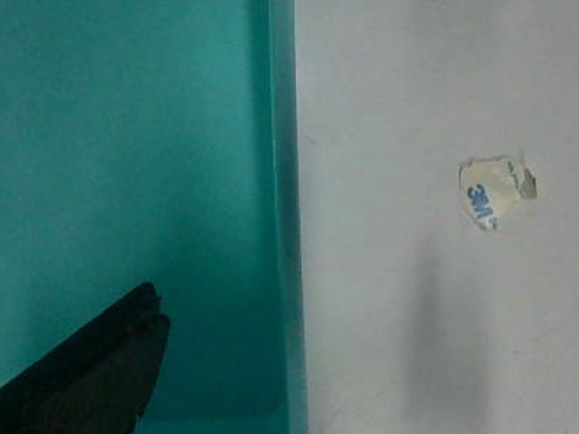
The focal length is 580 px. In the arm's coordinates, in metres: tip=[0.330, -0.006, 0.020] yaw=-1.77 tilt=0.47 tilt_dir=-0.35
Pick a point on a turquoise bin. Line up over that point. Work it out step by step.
Turquoise bin: pixel (88, 97)
Going straight down, the gripper lands at: (357, 215)
Error right in the picture: about -0.100 m
Error up in the picture: about 0.043 m
Picture right, in the arm's axes = (cos(yaw), sin(yaw)) = (cos(-1.77), sin(-1.77)) = (-0.198, -0.980)
Picture up, in the arm's axes = (-sin(yaw), cos(yaw)) = (0.980, -0.198)
Move = error right * picture right + error up * picture up = -0.100 * (-0.198, -0.980) + 0.043 * (0.980, -0.198) = (0.062, 0.089) m
New position = tip + move = (0.330, -0.006) + (0.062, 0.089) = (0.392, 0.083) m
Length of the move = sqrt(0.062^2 + 0.089^2) = 0.108 m
Lined up before the move (within 0.02 m)? 0.108 >= 0.02, so no
